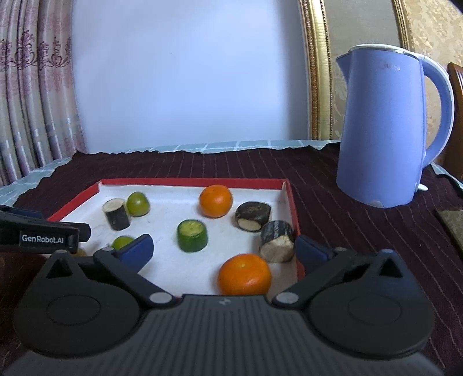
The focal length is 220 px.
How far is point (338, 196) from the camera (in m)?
0.297
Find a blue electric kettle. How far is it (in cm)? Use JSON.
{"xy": [385, 154], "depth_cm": 23.2}
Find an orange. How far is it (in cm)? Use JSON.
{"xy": [245, 274], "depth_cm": 15.1}
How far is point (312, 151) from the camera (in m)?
0.471
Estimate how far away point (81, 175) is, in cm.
48.9
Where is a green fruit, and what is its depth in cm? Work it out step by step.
Pixel: (137, 202)
Opposite edges: (138, 191), (138, 216)
Size in the image = 216 - 191 = 25 px
Physical size: about 3.5 cm
Distance = focal length * physical size / size in the image = 220 * 3.5 / 25 = 30.8 cm
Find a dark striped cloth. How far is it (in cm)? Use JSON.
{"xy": [332, 218], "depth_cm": 24.8}
